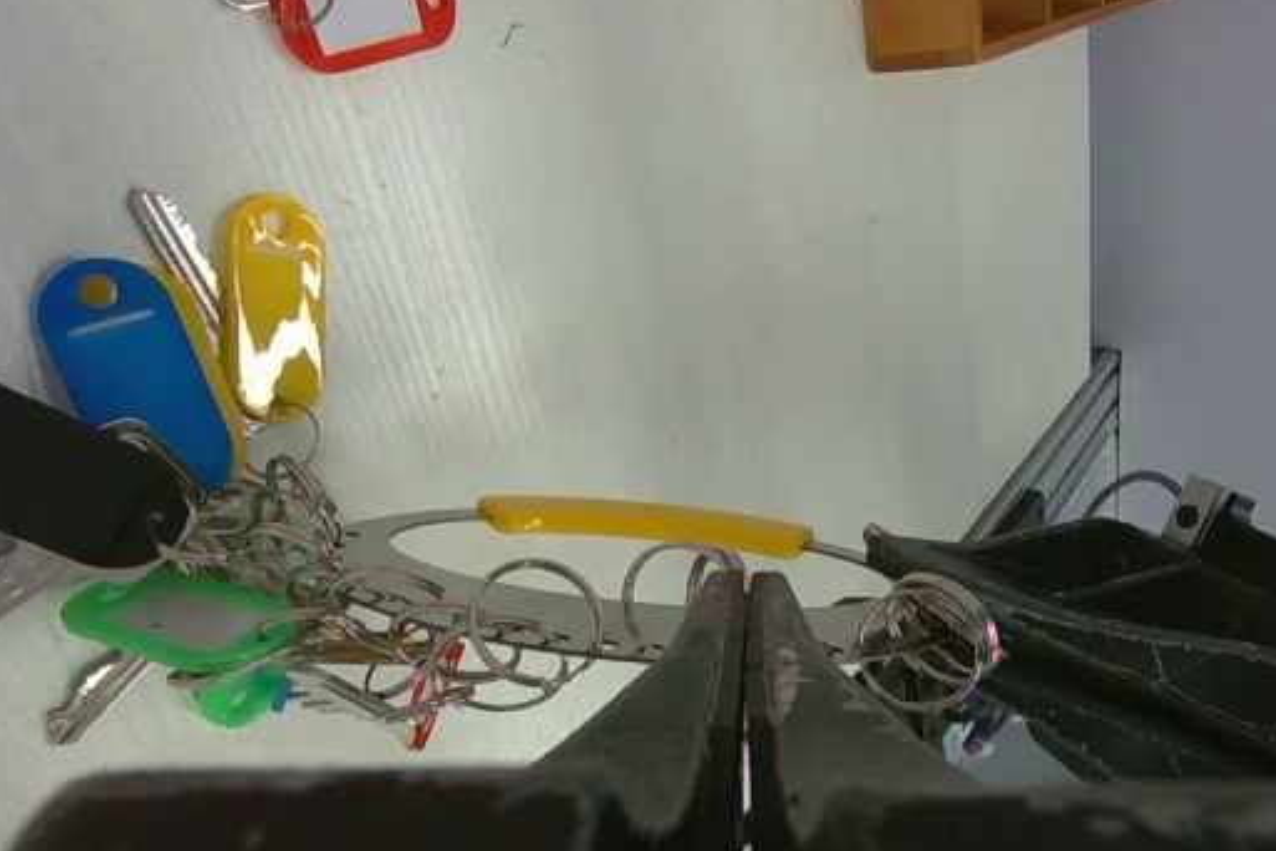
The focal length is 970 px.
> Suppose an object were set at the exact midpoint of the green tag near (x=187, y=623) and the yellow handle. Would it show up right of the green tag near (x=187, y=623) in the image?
Yes
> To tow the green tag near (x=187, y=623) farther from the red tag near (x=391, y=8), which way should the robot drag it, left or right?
Left
